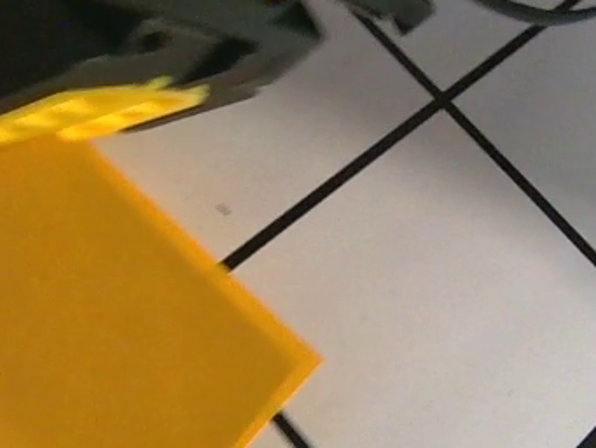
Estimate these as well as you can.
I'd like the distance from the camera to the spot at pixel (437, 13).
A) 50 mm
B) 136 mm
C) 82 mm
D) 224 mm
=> D)
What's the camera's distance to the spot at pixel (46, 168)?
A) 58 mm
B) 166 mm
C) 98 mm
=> B)
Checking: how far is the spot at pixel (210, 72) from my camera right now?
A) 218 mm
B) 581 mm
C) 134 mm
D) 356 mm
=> C)
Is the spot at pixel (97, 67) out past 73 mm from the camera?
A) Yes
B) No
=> A)
